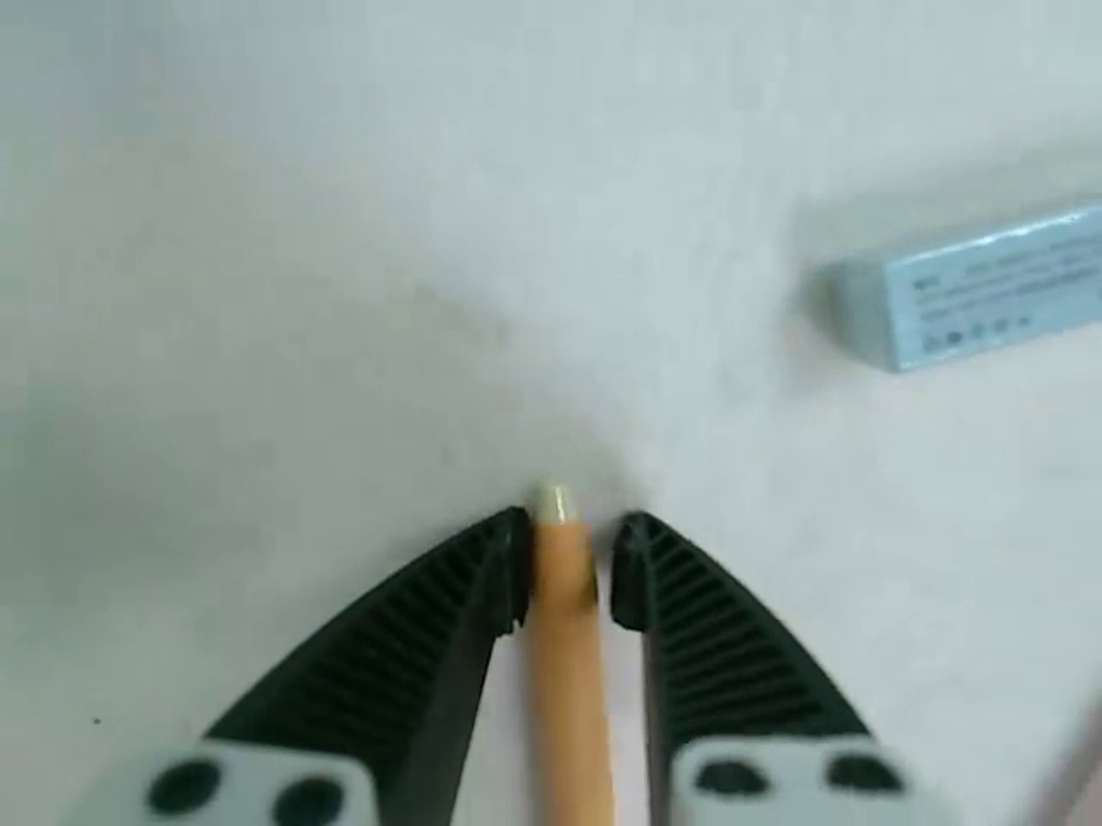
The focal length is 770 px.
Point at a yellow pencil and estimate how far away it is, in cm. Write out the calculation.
Position in the image: (569, 690)
Edges: (528, 660), (602, 653)
Size in pixels = sqrt((602 - 528)**2 + (660 - 653)**2) = 74 px
True size ~ 1.3 cm
Distance from the camera = focal length * true size / size in pixels = 770 * 1.3 / 74 = 13.5 cm
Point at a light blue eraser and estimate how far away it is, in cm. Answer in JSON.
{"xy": [982, 284], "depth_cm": 11.2}
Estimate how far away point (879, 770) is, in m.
0.077
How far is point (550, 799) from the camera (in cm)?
14.3
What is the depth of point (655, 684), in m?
0.095
